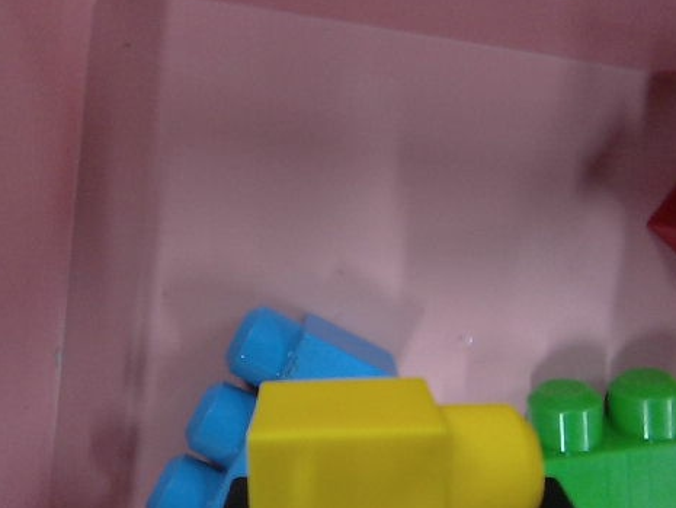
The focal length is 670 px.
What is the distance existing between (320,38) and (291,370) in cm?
11.9

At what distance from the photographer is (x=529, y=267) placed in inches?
10.27

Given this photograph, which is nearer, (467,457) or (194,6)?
(467,457)

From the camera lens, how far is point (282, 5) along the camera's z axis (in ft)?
0.779

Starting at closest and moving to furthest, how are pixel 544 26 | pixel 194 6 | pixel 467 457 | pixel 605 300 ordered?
pixel 467 457 < pixel 544 26 < pixel 194 6 < pixel 605 300

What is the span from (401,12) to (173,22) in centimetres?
8.2

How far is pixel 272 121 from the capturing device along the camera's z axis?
0.249m

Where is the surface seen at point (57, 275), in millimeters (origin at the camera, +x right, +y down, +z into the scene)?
(-101, 8, 243)

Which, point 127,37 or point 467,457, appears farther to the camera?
point 127,37

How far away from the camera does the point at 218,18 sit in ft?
0.799

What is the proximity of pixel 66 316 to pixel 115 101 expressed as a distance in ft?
0.270

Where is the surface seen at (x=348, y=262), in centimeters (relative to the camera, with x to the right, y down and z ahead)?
(0.4, 0.3, 25.8)

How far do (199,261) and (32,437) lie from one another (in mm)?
86

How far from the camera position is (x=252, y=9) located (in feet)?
0.799

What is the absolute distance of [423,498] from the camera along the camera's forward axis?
0.428 ft

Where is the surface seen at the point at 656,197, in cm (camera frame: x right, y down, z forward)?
(12.3, -2.2, 26.0)

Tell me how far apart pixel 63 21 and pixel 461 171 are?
147 mm

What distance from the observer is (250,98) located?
9.76 inches

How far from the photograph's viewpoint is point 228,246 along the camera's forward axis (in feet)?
0.836

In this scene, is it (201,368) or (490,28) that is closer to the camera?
(490,28)

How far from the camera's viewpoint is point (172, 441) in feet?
0.868

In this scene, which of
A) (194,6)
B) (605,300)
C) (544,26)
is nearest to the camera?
(544,26)

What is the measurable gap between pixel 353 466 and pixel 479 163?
0.154m
